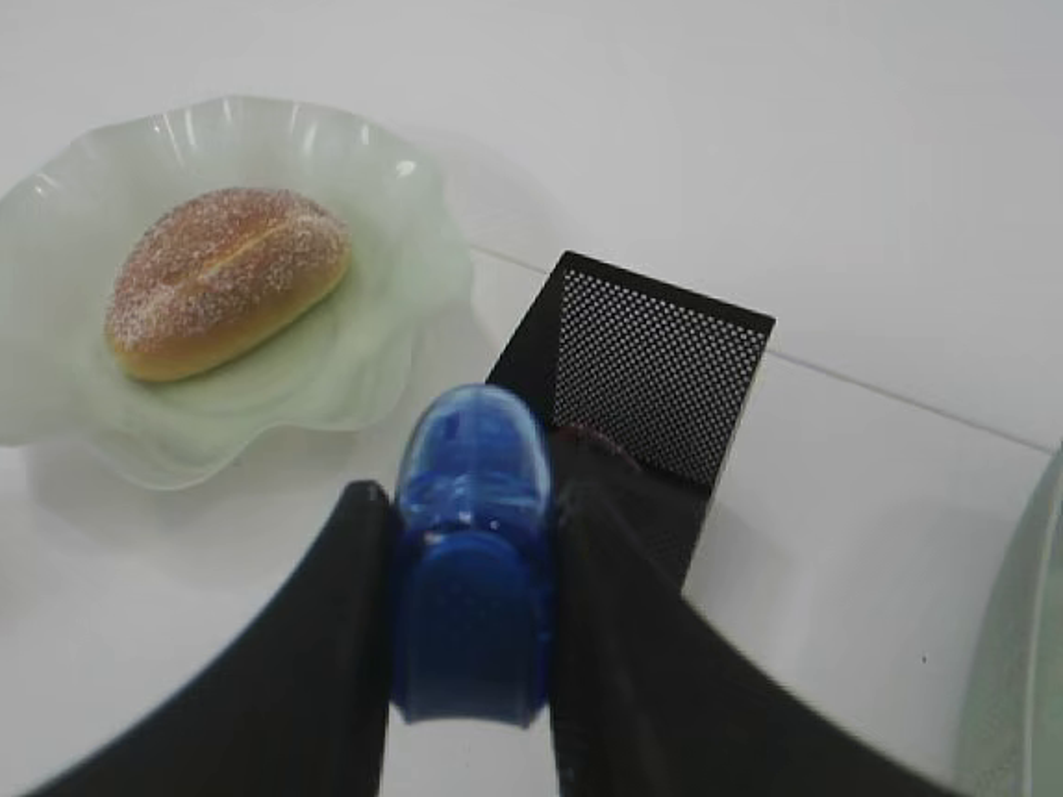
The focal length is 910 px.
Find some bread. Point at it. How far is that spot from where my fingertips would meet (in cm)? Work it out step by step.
Where the fingertips would meet: at (464, 507), depth: about 12.1 cm
Bread: at (225, 278), depth: about 37.5 cm
Forward = object depth - fingertip depth = 37.5 - 12.1 = 25.4 cm
Right of the fingertips: about -10.1 cm
Down from the fingertips: about -4.1 cm
Distance = sqrt(forward^2 + right^2 + down^2) = sqrt(25.4^2 + (-10.1)^2 + (-4.1)^2) = 27.6 cm
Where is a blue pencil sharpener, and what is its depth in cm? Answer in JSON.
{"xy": [471, 536], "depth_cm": 9.7}
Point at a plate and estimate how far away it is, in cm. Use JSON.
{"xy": [10, 306], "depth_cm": 39.5}
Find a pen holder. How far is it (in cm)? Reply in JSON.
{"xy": [641, 410], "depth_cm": 34.0}
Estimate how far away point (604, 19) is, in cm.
59.4
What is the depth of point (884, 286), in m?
0.435
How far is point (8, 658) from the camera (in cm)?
33.1
